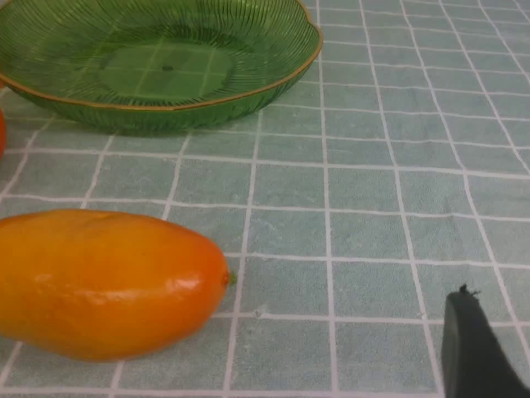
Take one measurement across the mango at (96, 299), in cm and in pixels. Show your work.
Real size ≈ 6.4 cm
Endpoints: (96, 210), (96, 360)
Size in pixels = 360 - 210 = 150 px
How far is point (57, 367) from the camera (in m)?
0.219
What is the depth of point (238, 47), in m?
0.446
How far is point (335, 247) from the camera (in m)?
0.284
